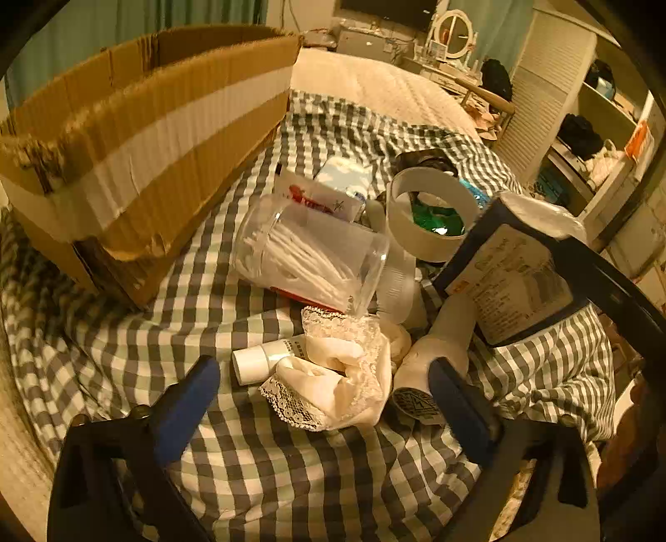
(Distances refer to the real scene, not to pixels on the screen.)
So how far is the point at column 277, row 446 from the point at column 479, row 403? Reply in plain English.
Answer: Roughly 106 millimetres in a straight line.
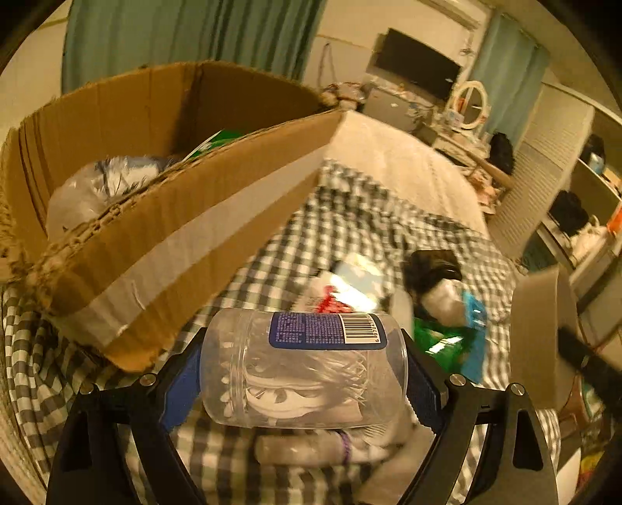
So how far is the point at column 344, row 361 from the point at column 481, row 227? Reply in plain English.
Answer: Roughly 462 millimetres in a straight line.
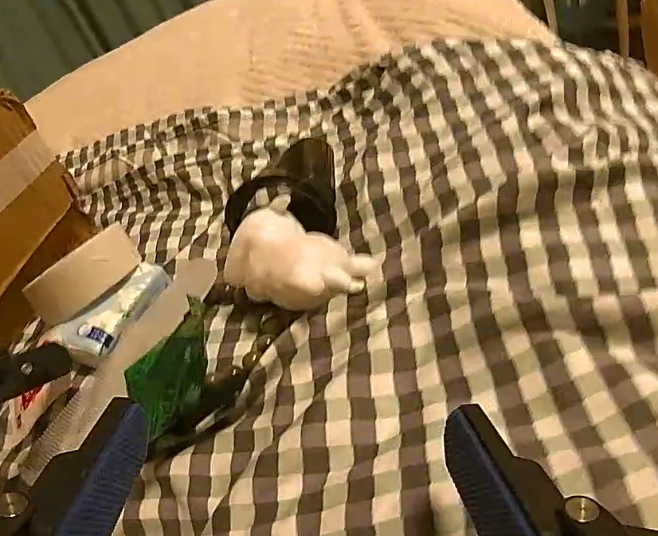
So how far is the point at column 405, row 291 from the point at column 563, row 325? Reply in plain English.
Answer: Roughly 75 millimetres in a straight line.
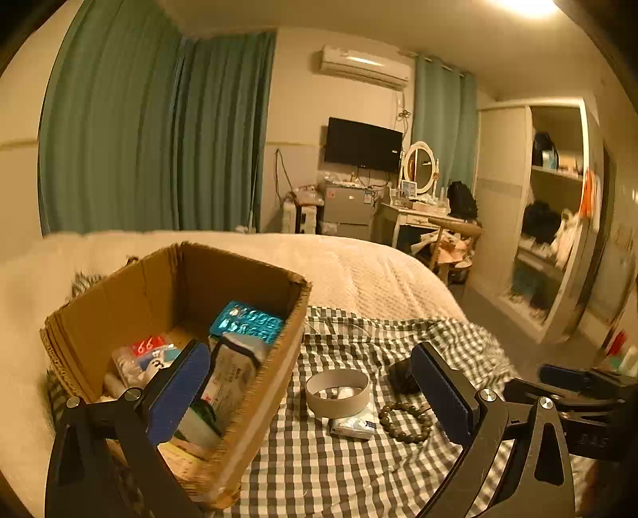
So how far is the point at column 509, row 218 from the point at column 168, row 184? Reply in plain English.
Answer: Roughly 3261 millimetres in a straight line.
